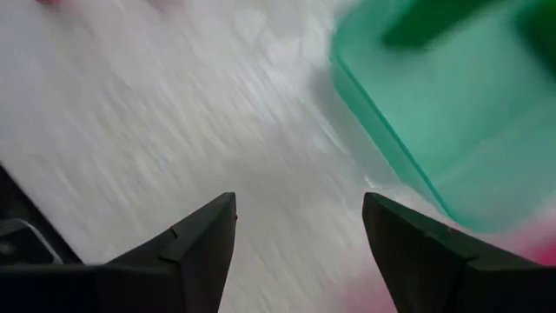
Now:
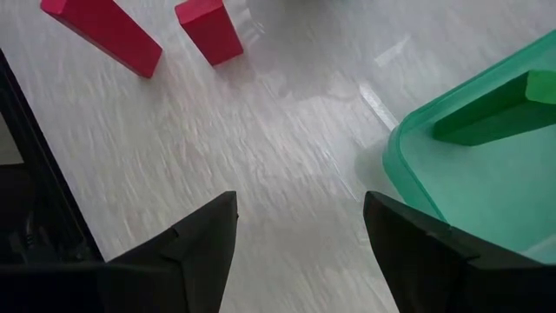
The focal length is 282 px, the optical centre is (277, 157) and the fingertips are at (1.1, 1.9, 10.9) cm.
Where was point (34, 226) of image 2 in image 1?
out of view
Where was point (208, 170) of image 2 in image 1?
[142, 106]
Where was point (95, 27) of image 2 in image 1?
out of view
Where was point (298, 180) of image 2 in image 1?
[244, 108]
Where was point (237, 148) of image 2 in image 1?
[172, 78]
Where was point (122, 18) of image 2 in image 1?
out of view
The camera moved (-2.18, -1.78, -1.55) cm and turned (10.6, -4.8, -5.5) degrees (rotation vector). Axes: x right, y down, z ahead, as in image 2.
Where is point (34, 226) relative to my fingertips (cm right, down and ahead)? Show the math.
Same point in image 1: out of view, so can't triangulate
Estimated depth ≈ 21.8 cm
Right of the camera ≈ -19.1 cm
Down from the camera ≈ 5.4 cm
From the fingertips = (right, down, depth) − fingertips = (-19.1, 5.4, 21.8) − (1.1, 1.9, 10.9) = (-20.2, 3.5, 10.9) cm
Would the fingertips close on that exact spot? no
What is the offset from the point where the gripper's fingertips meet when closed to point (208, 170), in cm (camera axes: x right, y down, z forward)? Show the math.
Same point in image 1: (142, 106)
Lens distortion: small
Without the rotation = (142, 106) rotated by (-10.6, 4.8, 5.5) degrees = (175, 149)
Disparity in x = 175 − 208 = -33 px
Pixels from centre = 175 − 277 = -102 px
Depth = (focal length × move right − pixels from centre × move ahead) / disparity = (282 × (-2.18) − (-102) × (-1.55)) / (-33) = (-614.76 − 158.1) / (-33) = -772.86 / (-33) = 23.4 cm
Right of the camera = (x − centre x) × depth / focal length = (208 − 277) × 23.4 / 282 = -5.7 cm
Down from the camera = (y − centre y) × depth / focal length = (170 − 157) × 23.4 / 282 = 1.1 cm
From the fingertips = (right, down, depth) − fingertips = (-5.7, 1.1, 23.4) − (1.1, 1.9, 10.9) = (-6.8, -0.8, 12.5) cm
Would the fingertips close on that exact spot? no
